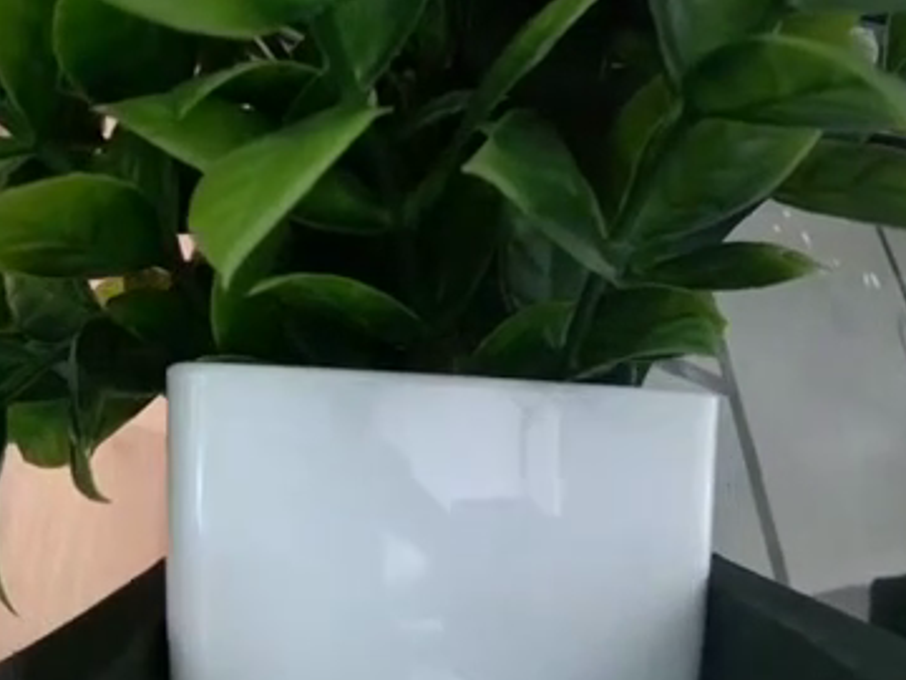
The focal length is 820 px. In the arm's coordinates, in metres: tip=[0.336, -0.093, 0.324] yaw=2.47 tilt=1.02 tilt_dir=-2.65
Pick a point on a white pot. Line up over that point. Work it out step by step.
White pot: pixel (439, 552)
Going straight down, the gripper lands at: (451, 599)
Error right in the picture ≈ -0.019 m
Error up in the picture ≈ -0.008 m, after correcting for the viewing angle (in raw pixels, the point is above the landing spot)
Picture right, in the arm's axes = (cos(yaw), sin(yaw)) = (cos(2.47), sin(2.47)) = (-0.783, 0.622)
Picture up, in the arm's axes = (-sin(yaw), cos(yaw)) = (-0.622, -0.783)
Move = error right · picture right + error up · picture up = -0.019 · (-0.783, 0.622) + (-0.008) · (-0.622, -0.783) = (0.020, -0.006) m
New position = tip + move = (0.336, -0.093) + (0.020, -0.006) = (0.356, -0.099) m
Distance to move = √(0.020² + (-0.006)²) = 0.021 m
Lined up before moving (within 0.02 m)? 0.021 ≥ 0.02, so no
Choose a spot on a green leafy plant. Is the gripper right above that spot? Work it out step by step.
Green leafy plant: pixel (366, 207)
Going straight down, the gripper lands at: (451, 599)
Error right in the picture ≈ -0.030 m
Error up in the picture ≈ 0.034 m
Picture right, in the arm's axes = (cos(yaw), sin(yaw)) = (cos(2.47), sin(2.47)) = (-0.783, 0.622)
Picture up, in the arm's axes = (-sin(yaw), cos(yaw)) = (-0.622, -0.783)
Move = error right · picture right + error up · picture up = -0.030 · (-0.783, 0.622) + 0.034 · (-0.622, -0.783) = (0.002, -0.045) m
New position = tip + move = (0.336, -0.093) + (0.002, -0.045) = (0.338, -0.138) m
Distance to move = √(0.002² + (-0.045)²) = 0.045 m
Lined up (within 0.02 m)? 0.045 ≥ 0.02, so no
